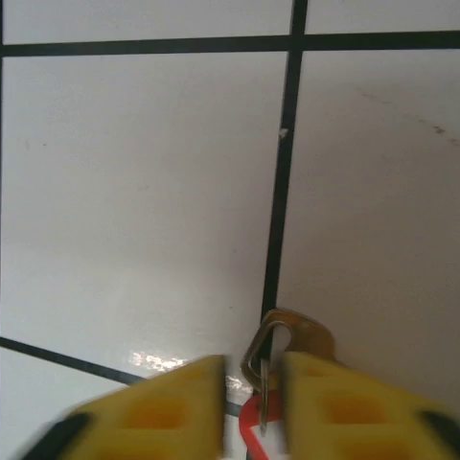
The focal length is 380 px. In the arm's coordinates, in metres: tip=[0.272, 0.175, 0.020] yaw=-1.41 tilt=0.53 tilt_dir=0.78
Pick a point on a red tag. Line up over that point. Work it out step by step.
Red tag: at (249, 426)
Spot straight below the gripper: (266, 358)
Offset right in the picture ~ -0.004 m
Offset up in the picture ~ -0.020 m
Picture right, in the arm's axes = (cos(yaw), sin(yaw)) = (cos(-1.41), sin(-1.41)) = (0.160, -0.987)
Picture up, in the arm's axes = (-sin(yaw), cos(yaw)) = (0.987, 0.160)
Move = offset right * picture right + offset up * picture up = -0.004 * (0.160, -0.987) + (-0.020) * (0.987, 0.160) = (-0.020, 0.001) m
Target = tip + move = (0.272, 0.175) + (-0.020, 0.001) = (0.252, 0.176) m
Distance to move = sqrt((-0.020)**2 + 0.001**2) = 0.02002 m
Lined up before moving (within 0.02 m)? 0.02002 >= 0.02, so no
